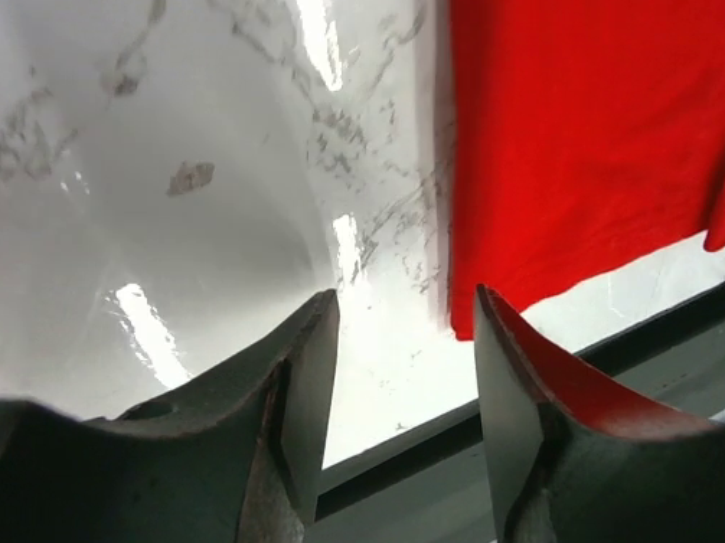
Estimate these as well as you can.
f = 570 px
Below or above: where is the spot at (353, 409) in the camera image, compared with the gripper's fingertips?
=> Below
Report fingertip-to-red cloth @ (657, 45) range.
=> Around 10.3 centimetres
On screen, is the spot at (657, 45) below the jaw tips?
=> No
